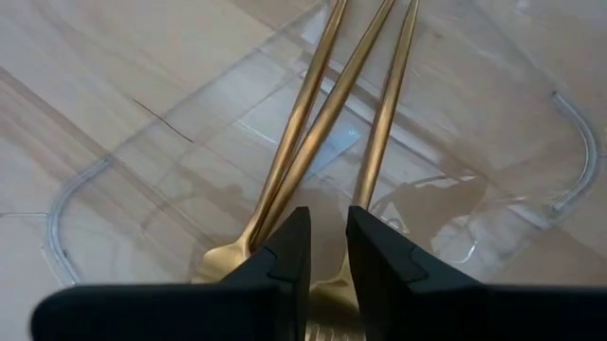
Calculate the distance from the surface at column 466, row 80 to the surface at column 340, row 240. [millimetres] approx 98 millimetres
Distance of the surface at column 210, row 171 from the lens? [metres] The camera is 0.143 metres from the surface at column 210, row 171.
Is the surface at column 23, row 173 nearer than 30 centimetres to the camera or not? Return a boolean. true
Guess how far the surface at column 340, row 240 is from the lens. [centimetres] Maybe 13.5 centimetres.
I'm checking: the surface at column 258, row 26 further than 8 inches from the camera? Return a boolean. false
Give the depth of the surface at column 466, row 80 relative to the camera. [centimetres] About 15.0 centimetres.
